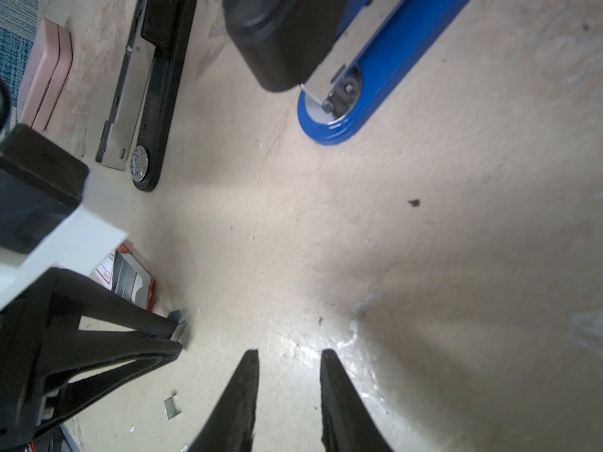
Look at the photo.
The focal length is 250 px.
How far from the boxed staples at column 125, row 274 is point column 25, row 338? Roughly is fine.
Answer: 0.11 m
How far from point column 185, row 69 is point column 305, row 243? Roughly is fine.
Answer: 0.17 m
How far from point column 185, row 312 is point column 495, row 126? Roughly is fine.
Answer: 0.20 m
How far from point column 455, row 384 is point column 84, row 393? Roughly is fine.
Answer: 0.19 m
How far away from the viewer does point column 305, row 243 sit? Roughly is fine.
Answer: 0.13 m
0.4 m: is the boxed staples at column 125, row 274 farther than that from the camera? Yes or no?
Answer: no
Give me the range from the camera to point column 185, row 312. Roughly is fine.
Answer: 0.18 m
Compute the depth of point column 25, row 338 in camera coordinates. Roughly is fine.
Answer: 0.11 m
